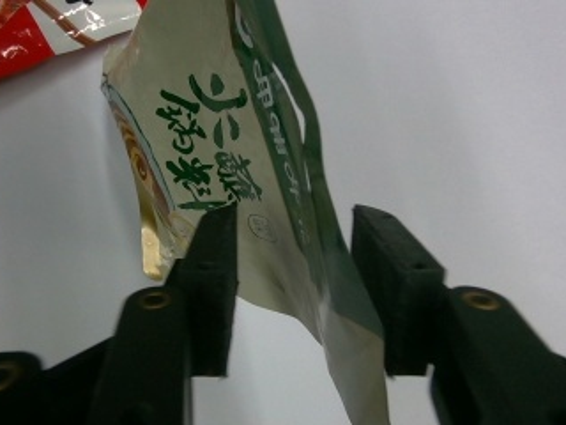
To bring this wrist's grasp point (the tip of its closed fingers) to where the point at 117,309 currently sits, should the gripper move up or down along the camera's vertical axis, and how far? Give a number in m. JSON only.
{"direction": "down", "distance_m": 0.044}

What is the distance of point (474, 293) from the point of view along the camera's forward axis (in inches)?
2.62

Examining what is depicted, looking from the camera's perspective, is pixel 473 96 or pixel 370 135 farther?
pixel 473 96

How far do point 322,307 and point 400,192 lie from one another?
180 mm

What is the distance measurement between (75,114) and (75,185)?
4.2 cm

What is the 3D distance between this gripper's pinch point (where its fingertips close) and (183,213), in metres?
0.08

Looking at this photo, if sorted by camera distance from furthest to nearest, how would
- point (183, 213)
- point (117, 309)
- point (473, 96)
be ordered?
point (473, 96) > point (117, 309) > point (183, 213)

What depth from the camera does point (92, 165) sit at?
209mm

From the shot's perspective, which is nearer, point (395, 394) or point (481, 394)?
point (481, 394)

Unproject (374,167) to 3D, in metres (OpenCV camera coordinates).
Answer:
(0.058, -0.029, 0.251)

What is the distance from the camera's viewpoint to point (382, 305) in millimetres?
74

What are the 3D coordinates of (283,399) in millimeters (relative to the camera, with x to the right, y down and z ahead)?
(0, 101, 208)

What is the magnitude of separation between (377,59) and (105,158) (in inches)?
7.52

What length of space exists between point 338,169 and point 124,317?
0.655ft

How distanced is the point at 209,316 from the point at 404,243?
1.53 inches

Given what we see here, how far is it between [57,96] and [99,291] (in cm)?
11.4

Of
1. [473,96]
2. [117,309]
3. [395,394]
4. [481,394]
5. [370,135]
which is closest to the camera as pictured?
[481,394]

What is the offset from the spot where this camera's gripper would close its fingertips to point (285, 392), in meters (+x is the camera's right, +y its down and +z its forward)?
(-0.002, 0.091, 0.097)

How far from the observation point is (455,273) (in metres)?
0.25

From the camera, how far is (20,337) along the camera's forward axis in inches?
7.25

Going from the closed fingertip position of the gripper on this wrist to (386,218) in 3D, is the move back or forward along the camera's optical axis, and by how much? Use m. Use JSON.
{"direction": "back", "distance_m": 0.027}

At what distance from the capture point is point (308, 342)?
218 mm

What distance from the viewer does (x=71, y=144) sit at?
208 mm

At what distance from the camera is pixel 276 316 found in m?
0.22

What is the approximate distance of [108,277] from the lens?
200mm

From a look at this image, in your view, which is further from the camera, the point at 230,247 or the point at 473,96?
the point at 473,96

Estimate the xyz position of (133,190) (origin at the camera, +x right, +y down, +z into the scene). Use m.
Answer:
(-0.084, -0.012, 0.211)
